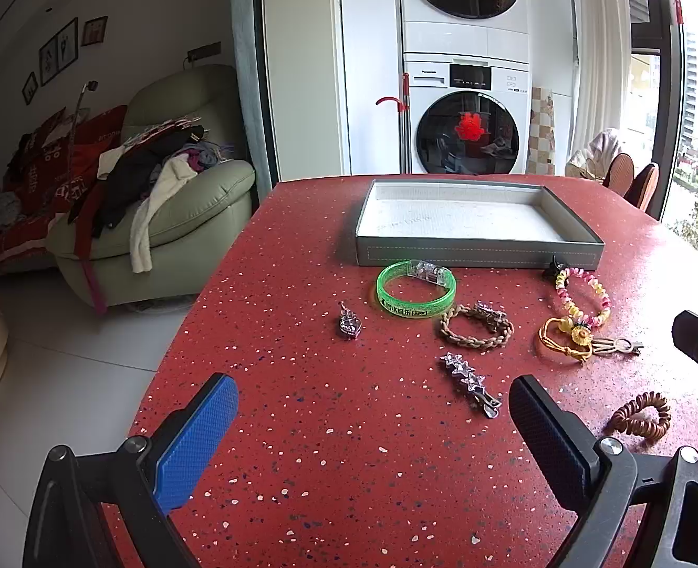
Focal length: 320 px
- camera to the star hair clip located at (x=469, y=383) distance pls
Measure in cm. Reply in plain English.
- The star hair clip located at (x=469, y=383) sits about 20cm away.
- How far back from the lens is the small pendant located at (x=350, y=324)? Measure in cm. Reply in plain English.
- The small pendant located at (x=350, y=324) sits about 26cm away.
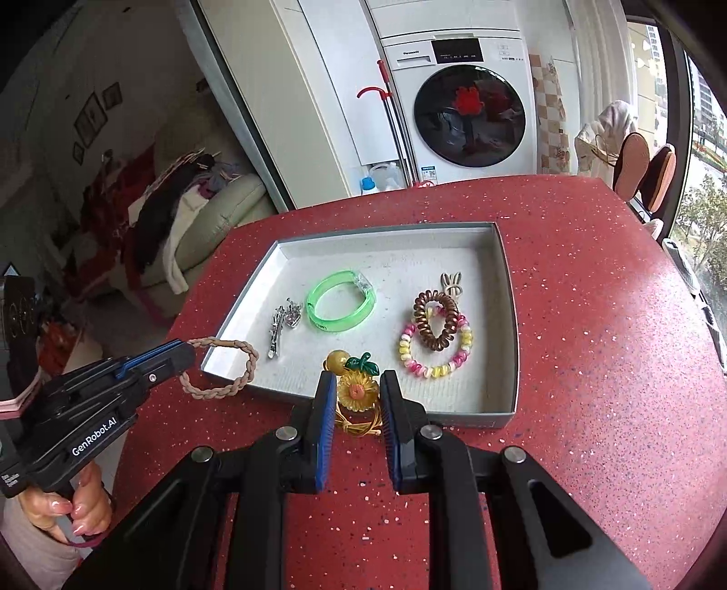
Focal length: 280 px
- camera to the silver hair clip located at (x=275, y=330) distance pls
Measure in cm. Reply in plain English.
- The silver hair clip located at (x=275, y=330) sits about 29cm away.
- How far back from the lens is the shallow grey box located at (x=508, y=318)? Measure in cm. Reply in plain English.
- The shallow grey box located at (x=508, y=318) sits about 21cm away.
